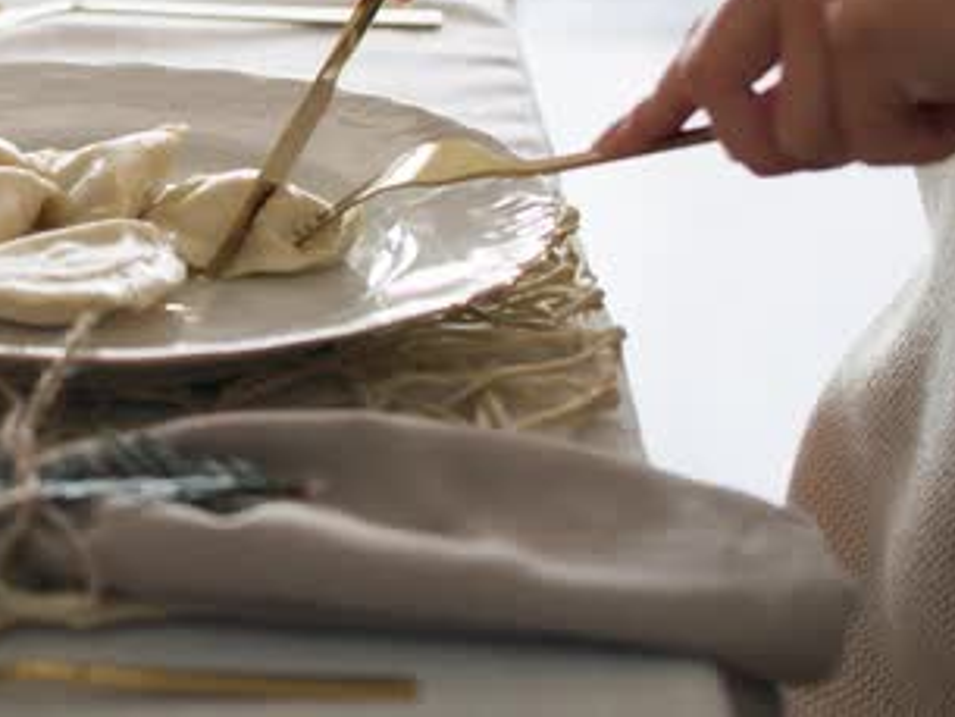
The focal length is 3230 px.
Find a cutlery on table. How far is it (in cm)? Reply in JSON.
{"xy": [26, 14], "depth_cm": 115.7}
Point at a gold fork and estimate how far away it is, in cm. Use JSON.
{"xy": [483, 167], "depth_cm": 90.8}
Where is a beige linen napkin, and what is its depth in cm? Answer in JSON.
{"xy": [248, 562], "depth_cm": 75.0}
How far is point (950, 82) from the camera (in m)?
0.824
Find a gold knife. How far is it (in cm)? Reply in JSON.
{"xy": [295, 133], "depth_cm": 95.8}
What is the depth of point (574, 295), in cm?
89.5
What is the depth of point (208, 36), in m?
1.144
